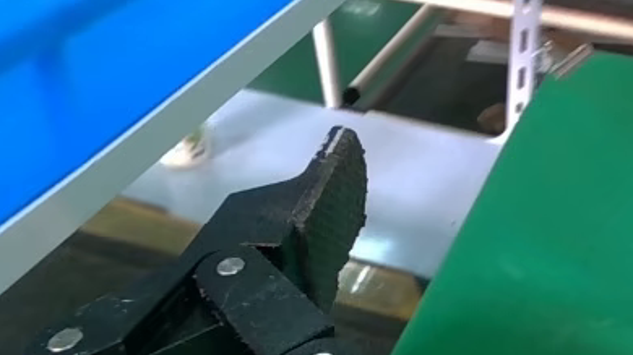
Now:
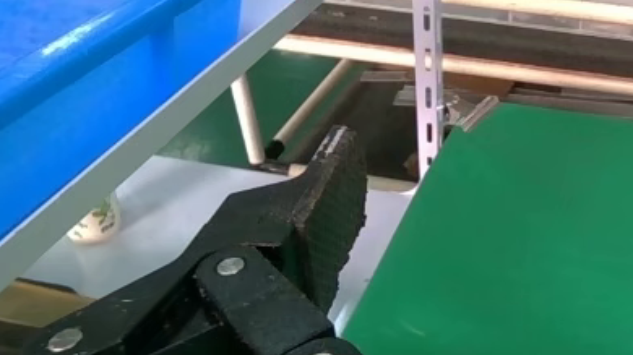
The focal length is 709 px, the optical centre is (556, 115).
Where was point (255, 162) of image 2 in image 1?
[332, 106]
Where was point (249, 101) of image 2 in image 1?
[329, 45]
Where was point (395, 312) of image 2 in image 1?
[490, 251]
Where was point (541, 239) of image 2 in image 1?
out of view
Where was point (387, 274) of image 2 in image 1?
[481, 214]
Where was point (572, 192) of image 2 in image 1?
out of view
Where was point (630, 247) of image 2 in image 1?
out of view
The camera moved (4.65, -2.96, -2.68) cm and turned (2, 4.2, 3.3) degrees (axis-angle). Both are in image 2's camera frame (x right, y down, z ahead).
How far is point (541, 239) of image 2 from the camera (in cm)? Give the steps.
Same point in image 1: out of view, so can't triangulate
Depth by eye ≈ 66.3 cm
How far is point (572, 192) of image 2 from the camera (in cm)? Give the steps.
Same point in image 1: out of view, so can't triangulate
Depth by eye ≈ 72.1 cm
